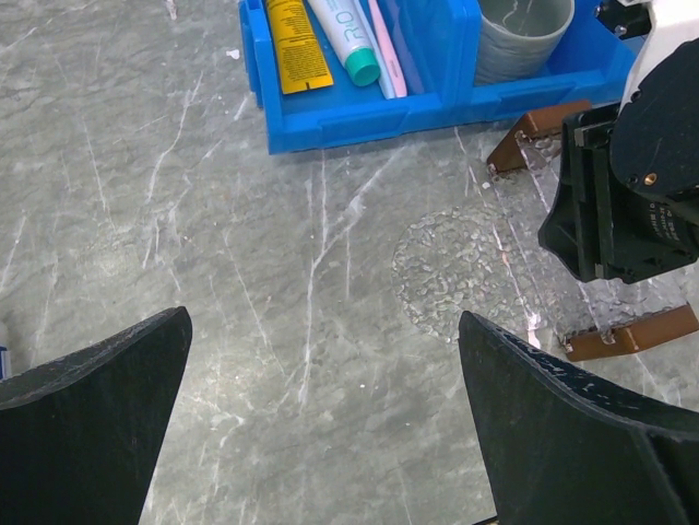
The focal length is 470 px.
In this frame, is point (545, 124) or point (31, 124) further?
point (31, 124)

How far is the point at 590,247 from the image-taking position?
28.2 centimetres

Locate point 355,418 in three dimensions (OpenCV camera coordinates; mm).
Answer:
(4, 117, 355)

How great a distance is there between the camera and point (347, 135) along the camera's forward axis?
384mm

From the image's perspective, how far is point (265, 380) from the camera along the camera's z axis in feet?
1.161

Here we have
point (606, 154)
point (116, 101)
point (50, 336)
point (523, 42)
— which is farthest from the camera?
point (116, 101)

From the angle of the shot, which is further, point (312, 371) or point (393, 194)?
point (393, 194)

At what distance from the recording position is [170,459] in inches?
13.00

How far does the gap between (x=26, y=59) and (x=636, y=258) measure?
495 mm

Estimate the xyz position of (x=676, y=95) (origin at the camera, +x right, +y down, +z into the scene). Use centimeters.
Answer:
(10.9, -5.6, 15.8)

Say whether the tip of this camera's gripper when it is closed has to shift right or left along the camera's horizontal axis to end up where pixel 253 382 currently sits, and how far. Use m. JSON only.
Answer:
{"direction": "left", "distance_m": 0.063}

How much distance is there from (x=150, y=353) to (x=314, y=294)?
0.260 m

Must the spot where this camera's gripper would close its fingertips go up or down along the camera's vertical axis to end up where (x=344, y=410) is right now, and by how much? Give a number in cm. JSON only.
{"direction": "down", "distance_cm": 9.3}

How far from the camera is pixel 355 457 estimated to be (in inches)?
13.67

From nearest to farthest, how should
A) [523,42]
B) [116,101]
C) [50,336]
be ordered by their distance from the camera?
1. [50,336]
2. [523,42]
3. [116,101]

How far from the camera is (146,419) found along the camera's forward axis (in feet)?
0.385

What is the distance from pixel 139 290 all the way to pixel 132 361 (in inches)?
10.85

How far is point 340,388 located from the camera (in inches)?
14.16

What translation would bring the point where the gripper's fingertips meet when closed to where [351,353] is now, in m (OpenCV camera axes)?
(0.010, 0.053, 0.219)

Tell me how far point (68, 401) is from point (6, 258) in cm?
34.5

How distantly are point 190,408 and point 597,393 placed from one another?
1.032 feet

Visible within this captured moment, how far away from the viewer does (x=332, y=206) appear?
40.1 centimetres

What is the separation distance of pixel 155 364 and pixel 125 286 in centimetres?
26.8

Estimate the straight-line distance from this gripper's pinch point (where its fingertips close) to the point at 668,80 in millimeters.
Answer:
144

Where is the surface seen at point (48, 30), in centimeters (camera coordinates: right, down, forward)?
(-26.9, -20.8, 41.4)

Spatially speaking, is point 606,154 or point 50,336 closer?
point 606,154

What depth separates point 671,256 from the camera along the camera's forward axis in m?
0.272
